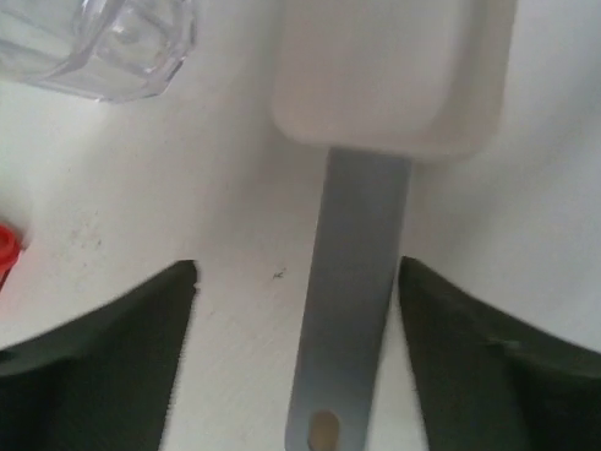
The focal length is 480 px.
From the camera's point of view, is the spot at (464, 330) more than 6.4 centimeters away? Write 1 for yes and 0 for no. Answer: 1
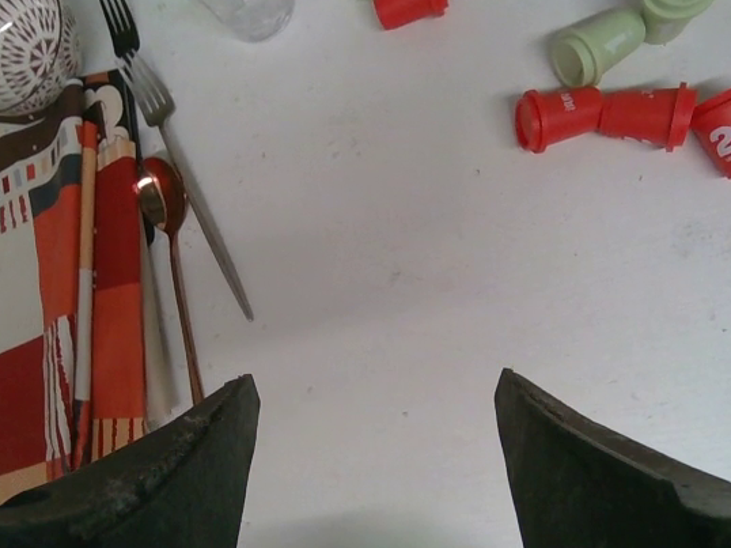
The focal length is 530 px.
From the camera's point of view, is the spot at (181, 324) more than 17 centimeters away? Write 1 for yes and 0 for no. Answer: 1
